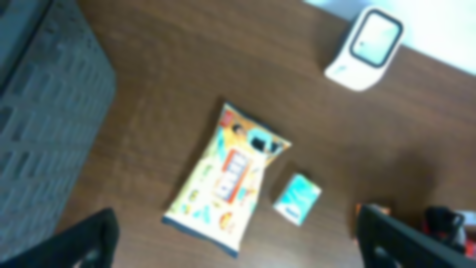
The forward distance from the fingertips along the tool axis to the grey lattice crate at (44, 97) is 5 inches.
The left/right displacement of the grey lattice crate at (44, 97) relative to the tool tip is 7 inches to the left.
